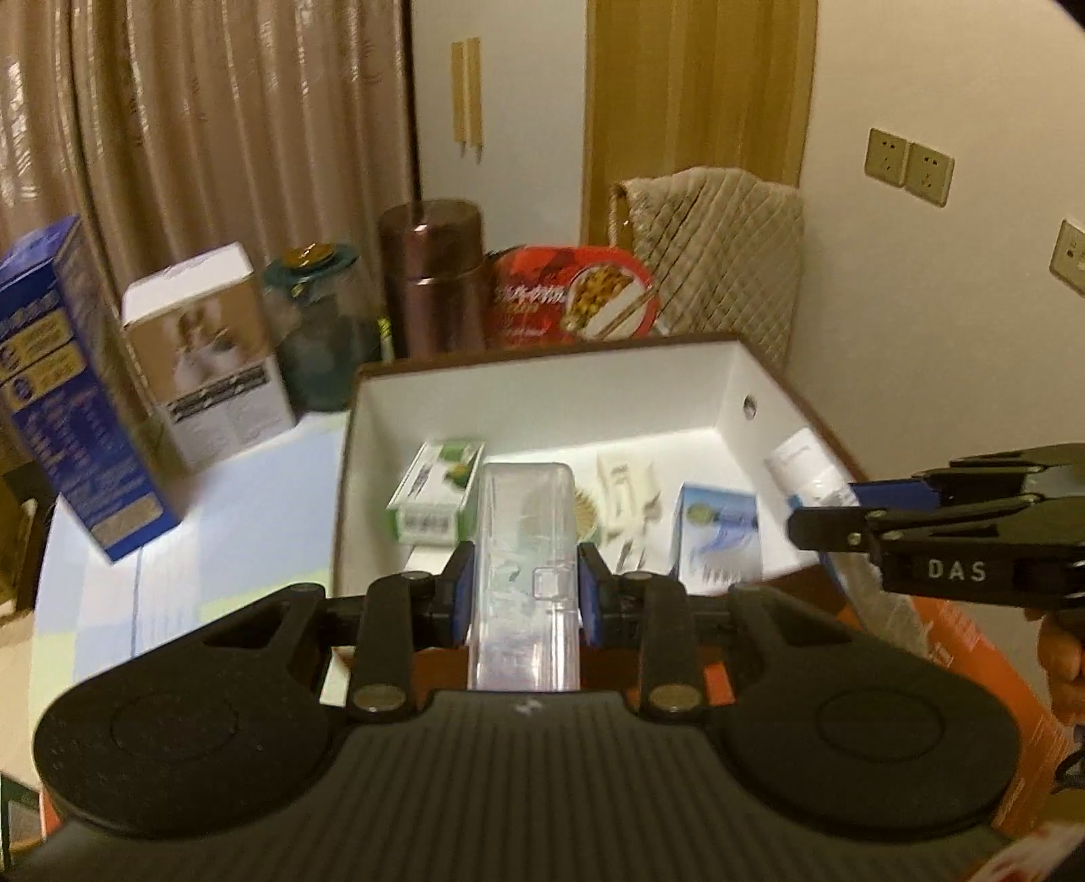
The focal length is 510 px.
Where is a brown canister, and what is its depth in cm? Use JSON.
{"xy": [439, 286], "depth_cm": 47.8}
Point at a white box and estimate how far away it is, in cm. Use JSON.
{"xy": [194, 319], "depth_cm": 37.3}
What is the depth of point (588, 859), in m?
0.035
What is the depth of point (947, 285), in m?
0.598
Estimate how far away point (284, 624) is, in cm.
7.6
